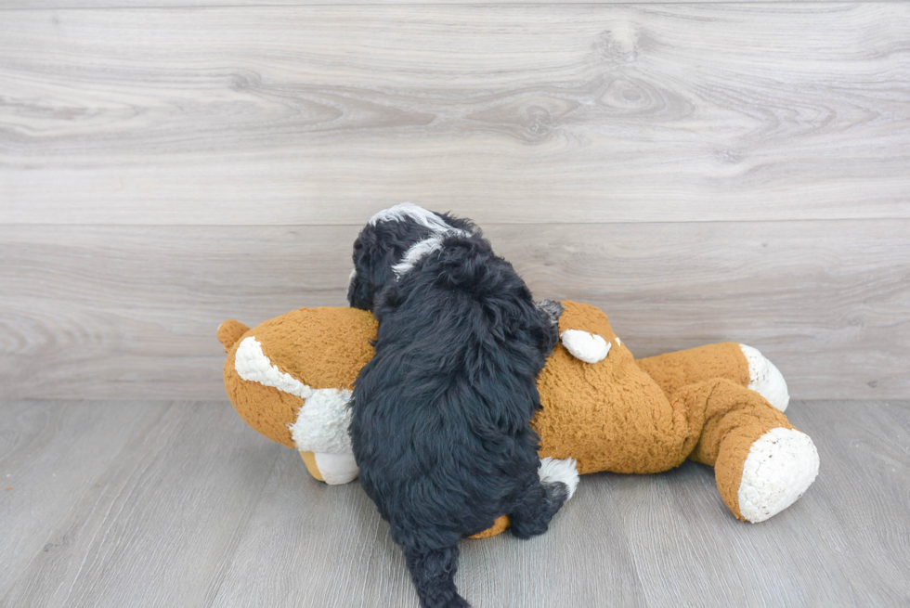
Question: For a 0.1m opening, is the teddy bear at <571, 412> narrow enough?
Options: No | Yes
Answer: No

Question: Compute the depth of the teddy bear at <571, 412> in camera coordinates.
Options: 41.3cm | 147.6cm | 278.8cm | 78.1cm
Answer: 78.1cm

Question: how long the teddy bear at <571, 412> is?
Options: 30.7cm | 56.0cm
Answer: 56.0cm

